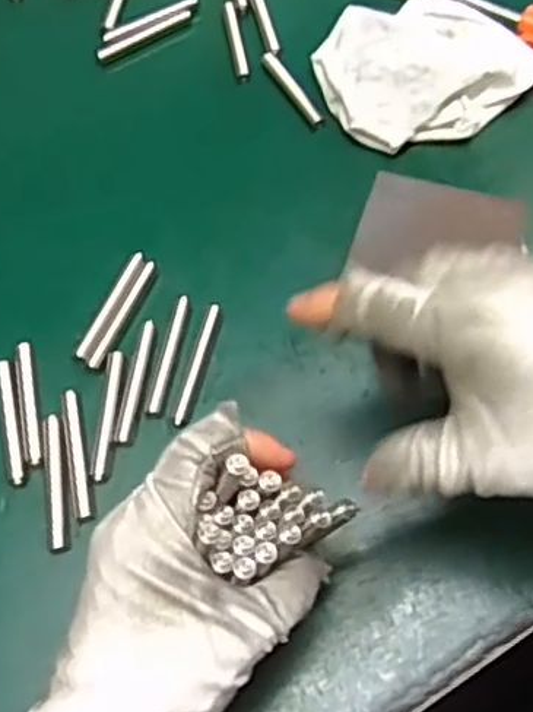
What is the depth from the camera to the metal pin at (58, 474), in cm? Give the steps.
Opposite edges: (53, 413), (58, 551)
Actual span across the line of sight ≈ 5.8 cm
Span in pixels = √((58 - 53)² + (551 - 413)²) = 138 px
Focal length ≈ 830 px
Distance = focal length × actual span / span in pixels = 830 × 5.8 / 138 = 34.9 cm
